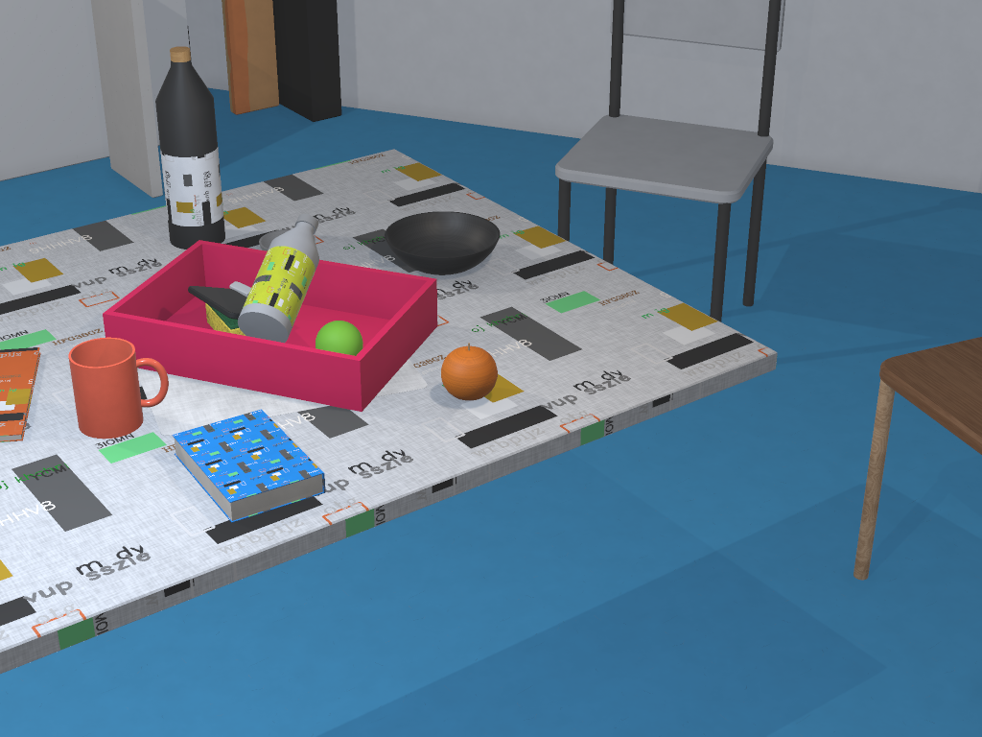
(1) closer one? pixel (212, 204) / the mug at (110, 387)
Solution: Depth-wise, of pixel (212, 204) and the mug at (110, 387), the nearer is the mug at (110, 387).
(2) From this vantage point, how far off is the phone at (221, 299), in feet?
Solution: The phone at (221, 299) is at a depth of 7.0 ft.
(3) Let me know the depth of the bottle at (281, 283). [feet]
Solution: The range from the camera to the bottle at (281, 283) is 6.8 ft.
(4) Where along the depth axis is pixel (187, 291), counting from the camera, in feet?
Solution: From the lens, pixel (187, 291) is about 7.5 ft away.
(5) pixel (267, 453) or pixel (375, 331) nearer to camera
Solution: Between pixel (375, 331) and pixel (267, 453), the nearer to the camera turns out to be pixel (267, 453).
(6) Camera-to-pixel (870, 141) range, in feet?
Solution: Pixel (870, 141) lies at roughly 15.6 ft from the camera.
(7) the depth at pixel (159, 344), in feet?
Solution: Relative to the camera, pixel (159, 344) sits at a depth of 6.9 ft.
